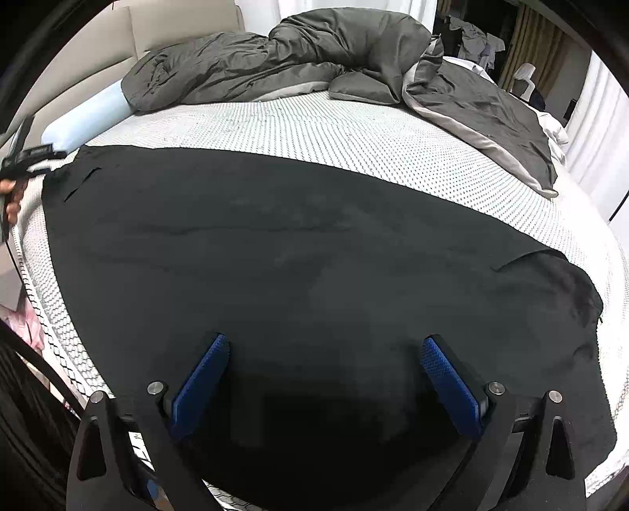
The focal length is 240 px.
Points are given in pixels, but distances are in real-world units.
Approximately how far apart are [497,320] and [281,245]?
16.4 cm

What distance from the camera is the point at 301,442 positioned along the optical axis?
0.09 metres

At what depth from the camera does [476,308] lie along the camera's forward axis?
0.14m

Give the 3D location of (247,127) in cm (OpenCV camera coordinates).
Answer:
(-14.2, -26.4, 38.8)

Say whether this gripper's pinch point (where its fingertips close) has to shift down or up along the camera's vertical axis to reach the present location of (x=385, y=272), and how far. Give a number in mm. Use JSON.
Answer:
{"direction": "up", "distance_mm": 32}

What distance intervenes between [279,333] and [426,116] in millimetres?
642

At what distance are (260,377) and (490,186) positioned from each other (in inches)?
16.73

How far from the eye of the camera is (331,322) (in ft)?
0.43

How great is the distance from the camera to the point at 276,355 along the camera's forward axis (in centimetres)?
11.7

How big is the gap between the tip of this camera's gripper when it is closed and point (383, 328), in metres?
0.03

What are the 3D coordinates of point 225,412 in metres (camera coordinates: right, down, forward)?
(-0.047, 0.071, 0.095)

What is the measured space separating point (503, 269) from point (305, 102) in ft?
1.92

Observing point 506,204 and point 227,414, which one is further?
point 506,204

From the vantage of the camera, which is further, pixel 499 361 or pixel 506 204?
pixel 506 204

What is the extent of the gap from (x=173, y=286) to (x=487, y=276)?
0.23 meters

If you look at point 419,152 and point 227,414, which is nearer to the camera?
point 227,414

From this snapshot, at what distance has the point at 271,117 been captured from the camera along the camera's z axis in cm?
42.8

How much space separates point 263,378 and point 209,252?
9.8 cm

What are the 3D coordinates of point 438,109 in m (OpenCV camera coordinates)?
(0.300, -0.409, 0.478)

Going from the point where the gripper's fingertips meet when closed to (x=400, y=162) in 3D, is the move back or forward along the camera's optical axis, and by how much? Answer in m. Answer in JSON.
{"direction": "forward", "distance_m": 0.187}

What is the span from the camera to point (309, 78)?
56.3 cm

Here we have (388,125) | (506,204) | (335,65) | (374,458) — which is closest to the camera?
(374,458)

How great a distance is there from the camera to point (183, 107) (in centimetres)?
50.3

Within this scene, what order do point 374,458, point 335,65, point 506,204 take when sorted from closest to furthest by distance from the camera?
point 374,458, point 506,204, point 335,65

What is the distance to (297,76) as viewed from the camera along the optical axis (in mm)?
547

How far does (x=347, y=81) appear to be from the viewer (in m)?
0.55

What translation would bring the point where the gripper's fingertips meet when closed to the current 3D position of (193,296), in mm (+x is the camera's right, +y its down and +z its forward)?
(-82, -18, 6)
